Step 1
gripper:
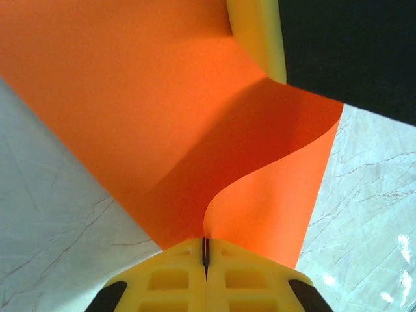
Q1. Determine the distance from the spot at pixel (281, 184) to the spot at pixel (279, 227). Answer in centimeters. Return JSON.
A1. {"result_cm": 2.3}

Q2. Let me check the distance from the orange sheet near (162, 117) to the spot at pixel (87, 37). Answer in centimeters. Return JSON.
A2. {"result_cm": 3.2}

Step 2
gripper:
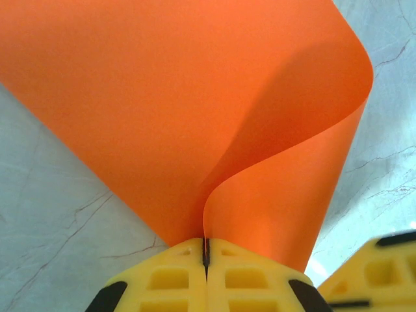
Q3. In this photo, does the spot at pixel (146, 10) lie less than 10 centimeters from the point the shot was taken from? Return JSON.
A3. {"result": true}

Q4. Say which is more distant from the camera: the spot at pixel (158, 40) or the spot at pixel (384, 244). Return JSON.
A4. {"result": "spot at pixel (384, 244)"}

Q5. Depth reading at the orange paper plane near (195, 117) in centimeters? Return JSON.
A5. {"result_cm": 7.9}

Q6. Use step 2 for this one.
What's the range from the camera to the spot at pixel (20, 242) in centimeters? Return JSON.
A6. {"result_cm": 6.4}

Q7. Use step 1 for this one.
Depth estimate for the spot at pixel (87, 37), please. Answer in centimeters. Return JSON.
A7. {"result_cm": 7.1}

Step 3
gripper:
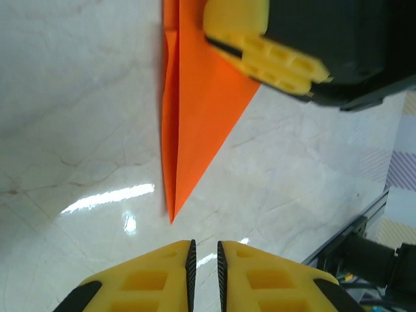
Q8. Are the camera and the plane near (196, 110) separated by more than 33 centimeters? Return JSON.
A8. {"result": false}

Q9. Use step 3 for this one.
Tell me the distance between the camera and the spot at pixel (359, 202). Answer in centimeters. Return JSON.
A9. {"result_cm": 44.9}

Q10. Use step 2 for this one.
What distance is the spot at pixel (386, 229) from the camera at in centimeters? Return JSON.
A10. {"result_cm": 17.1}

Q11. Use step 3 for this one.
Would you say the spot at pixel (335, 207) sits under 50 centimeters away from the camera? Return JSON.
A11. {"result": true}

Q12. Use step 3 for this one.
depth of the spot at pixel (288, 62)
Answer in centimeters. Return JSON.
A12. {"result_cm": 11.4}

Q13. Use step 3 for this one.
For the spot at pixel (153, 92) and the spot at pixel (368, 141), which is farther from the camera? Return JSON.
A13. {"result": "spot at pixel (368, 141)"}

